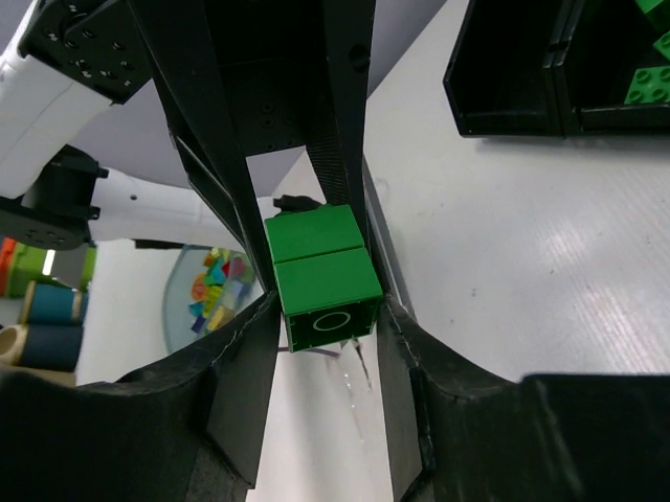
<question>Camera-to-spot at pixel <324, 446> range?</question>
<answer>583 mm</answer>
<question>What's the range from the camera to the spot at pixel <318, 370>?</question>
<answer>629 mm</answer>
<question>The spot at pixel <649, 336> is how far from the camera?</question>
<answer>299 mm</answer>
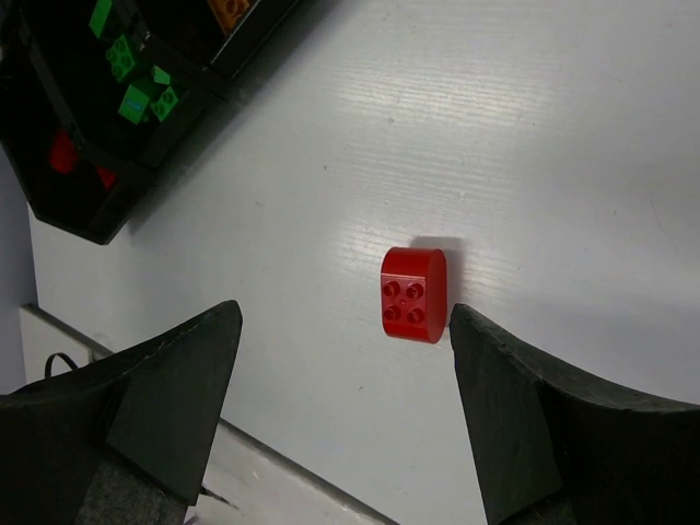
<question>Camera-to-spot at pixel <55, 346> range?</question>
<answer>620 mm</answer>
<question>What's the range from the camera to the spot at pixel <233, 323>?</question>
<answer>146 mm</answer>
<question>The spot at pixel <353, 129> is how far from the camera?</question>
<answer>310 mm</answer>
